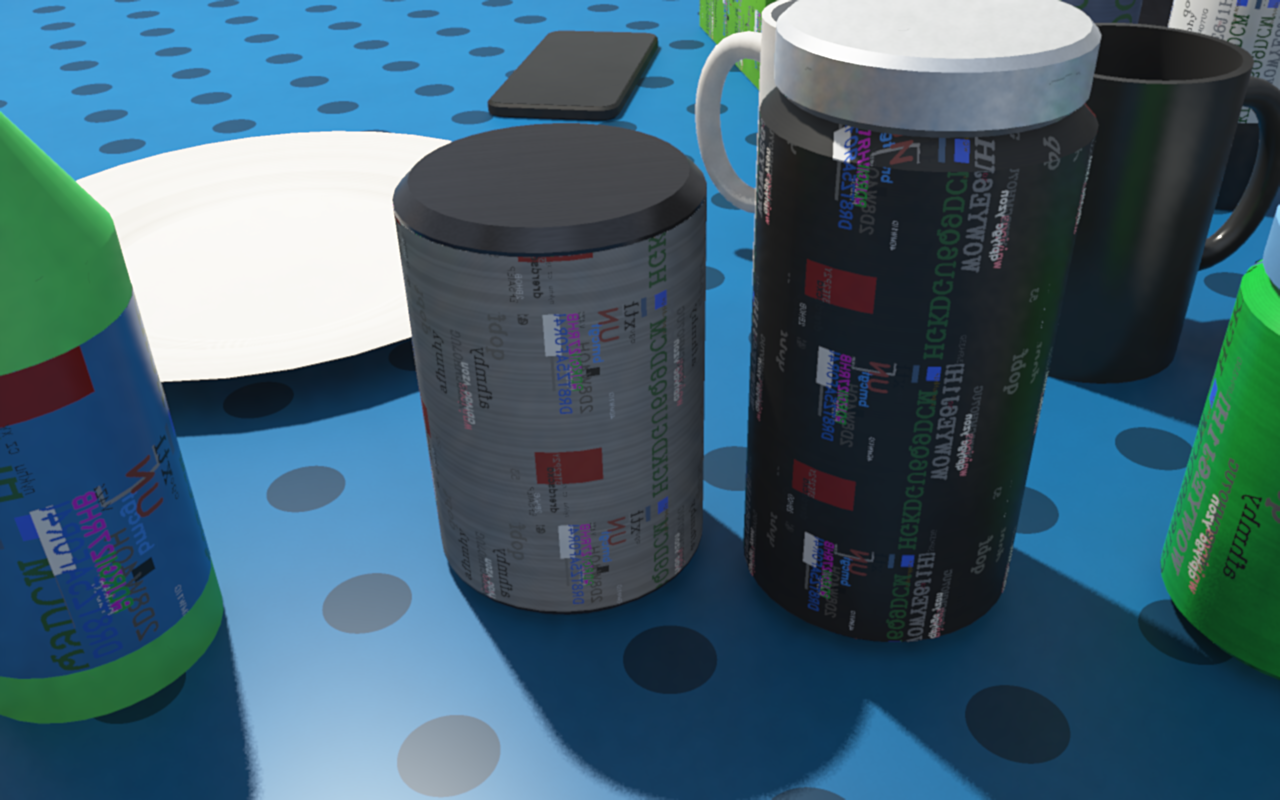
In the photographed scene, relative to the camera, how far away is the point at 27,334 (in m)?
0.225

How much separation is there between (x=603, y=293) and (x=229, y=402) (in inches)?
7.78

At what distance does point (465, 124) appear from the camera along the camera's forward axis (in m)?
0.628

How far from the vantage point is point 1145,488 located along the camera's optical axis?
0.340 metres

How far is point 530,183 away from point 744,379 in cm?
15.5

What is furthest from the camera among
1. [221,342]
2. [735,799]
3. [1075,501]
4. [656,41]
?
[656,41]

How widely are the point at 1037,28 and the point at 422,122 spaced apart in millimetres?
461

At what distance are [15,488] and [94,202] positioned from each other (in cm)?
6.3

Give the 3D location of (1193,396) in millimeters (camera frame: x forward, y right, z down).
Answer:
(382, 185, -1)

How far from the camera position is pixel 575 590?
0.949 ft

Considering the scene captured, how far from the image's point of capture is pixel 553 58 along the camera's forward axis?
70.3cm

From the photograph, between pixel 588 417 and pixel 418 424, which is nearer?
pixel 588 417

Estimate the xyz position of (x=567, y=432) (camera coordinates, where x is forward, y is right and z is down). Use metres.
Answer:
(0.263, -0.017, 0.008)

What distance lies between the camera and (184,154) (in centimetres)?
54.9

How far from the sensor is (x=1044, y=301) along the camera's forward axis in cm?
23.9

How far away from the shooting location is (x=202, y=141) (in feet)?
2.012

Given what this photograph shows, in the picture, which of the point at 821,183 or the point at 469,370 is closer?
the point at 821,183
